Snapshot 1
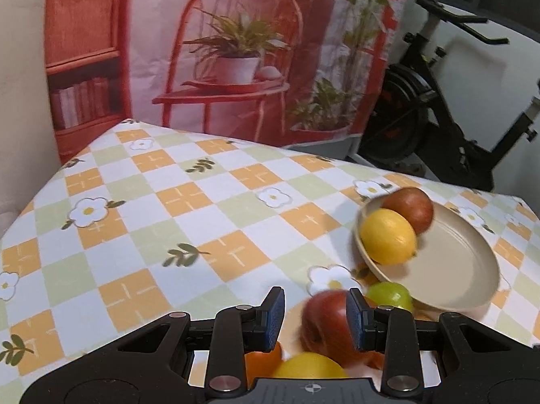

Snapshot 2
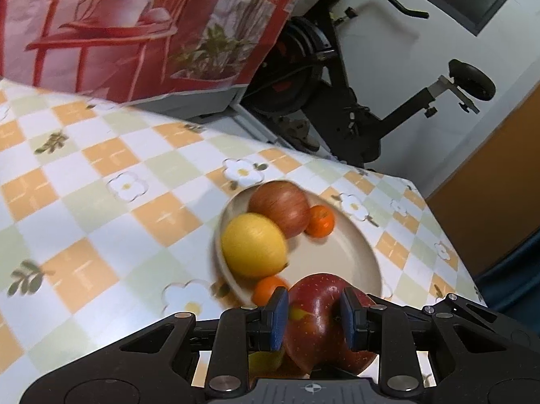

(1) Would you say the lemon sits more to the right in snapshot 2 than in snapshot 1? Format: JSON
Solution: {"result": "no"}
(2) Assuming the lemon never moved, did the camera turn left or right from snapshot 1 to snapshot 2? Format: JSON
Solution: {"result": "right"}
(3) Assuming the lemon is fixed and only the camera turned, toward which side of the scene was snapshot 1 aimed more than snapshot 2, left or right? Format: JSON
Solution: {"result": "left"}
